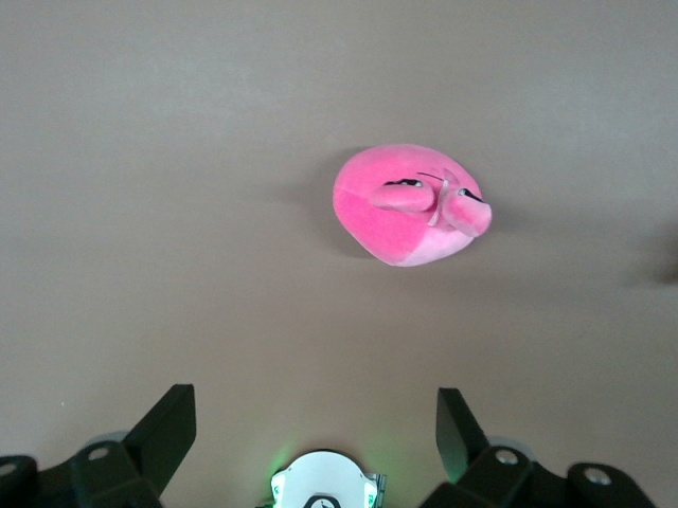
For the log: distance between the spot at (298, 349) and the spot at (400, 293)?
a. 7.1 inches
b. 10.3 inches
c. 4.9 inches
Answer: a.
Let me know the depth of the spot at (298, 349).
a. 24.8 inches
b. 11.7 inches
Answer: a.
Distance of the spot at (400, 293) from camera < 30 inches?
a. No
b. Yes
Answer: b.
How far apart, point to point, are the spot at (328, 219) and the spot at (322, 369)?
a. 6.6 inches
b. 9.3 inches
c. 4.6 inches
Answer: b.
